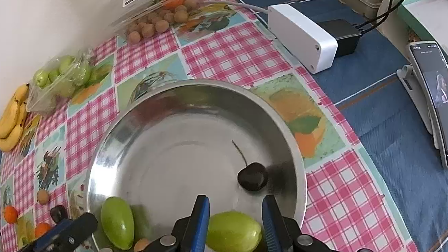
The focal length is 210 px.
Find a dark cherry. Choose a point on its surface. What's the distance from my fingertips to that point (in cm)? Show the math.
Where the fingertips would meet: pixel (235, 205), depth ≈ 12.9 cm
Dark cherry: pixel (252, 177), depth ≈ 17.9 cm
Ahead = object depth - fingertip depth = 17.9 - 12.9 = 5.0 cm
Right of the fingertips ≈ 1.5 cm
Down from the fingertips ≈ -1.1 cm
Straight-line distance = √(ahead² + right² + down²) = √(5.0² + 1.5² + (-1.1)²) = 5.3 cm
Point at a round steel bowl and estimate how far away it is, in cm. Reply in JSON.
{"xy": [179, 145], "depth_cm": 22.6}
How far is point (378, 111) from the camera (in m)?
0.20
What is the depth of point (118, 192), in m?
0.21
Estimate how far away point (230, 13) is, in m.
0.31
